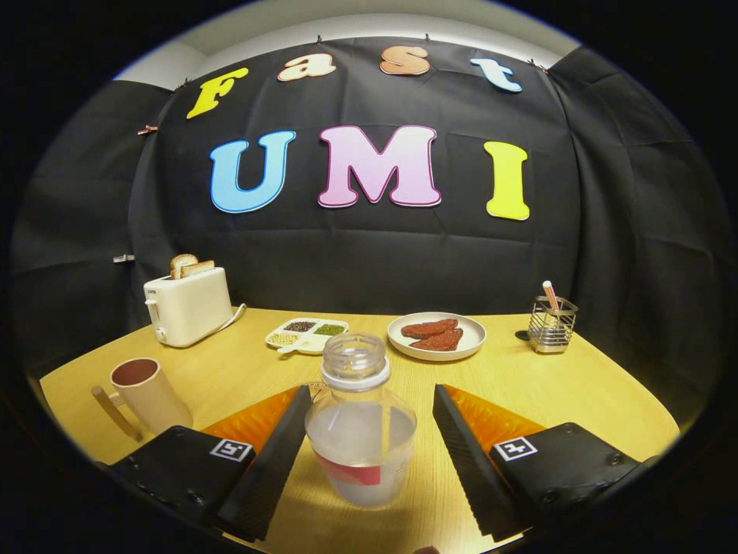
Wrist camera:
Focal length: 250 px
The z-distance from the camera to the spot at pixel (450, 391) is 128 millimeters.
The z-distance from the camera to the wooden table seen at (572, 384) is 254 millimeters.
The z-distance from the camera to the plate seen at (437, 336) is 450 millimeters.
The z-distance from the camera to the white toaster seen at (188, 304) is 431 millimeters.
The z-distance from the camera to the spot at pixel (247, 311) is 688 millimeters.
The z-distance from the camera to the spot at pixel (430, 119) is 569 millimeters.
